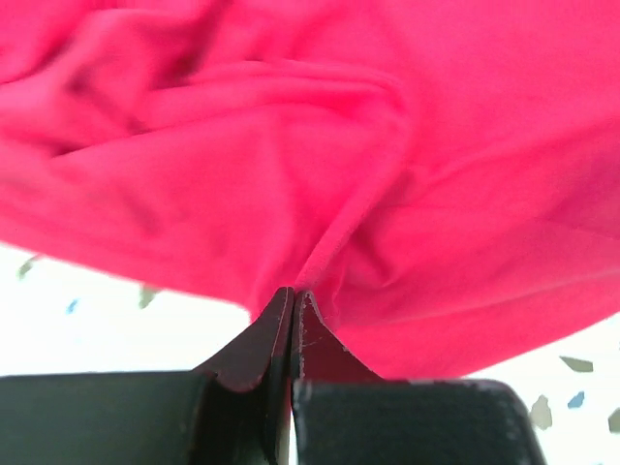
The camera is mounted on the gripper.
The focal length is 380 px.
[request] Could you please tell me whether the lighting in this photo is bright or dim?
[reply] The lighting is bright, with the pale areas looking washed out.
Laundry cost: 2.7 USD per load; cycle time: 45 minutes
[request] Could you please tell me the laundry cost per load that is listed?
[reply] The listed laundry cost is 2.7 USD per load.
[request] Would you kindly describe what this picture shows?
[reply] A dark gripper is positioned at a rumpled, bright pinkish-red cloth lying on a white surface with scattered green and blue flecks.
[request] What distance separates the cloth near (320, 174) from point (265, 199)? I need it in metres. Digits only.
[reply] 0.029
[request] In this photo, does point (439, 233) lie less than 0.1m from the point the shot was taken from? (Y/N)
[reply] N
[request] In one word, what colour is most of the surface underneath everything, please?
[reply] White
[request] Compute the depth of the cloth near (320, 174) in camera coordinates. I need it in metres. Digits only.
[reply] 0.181
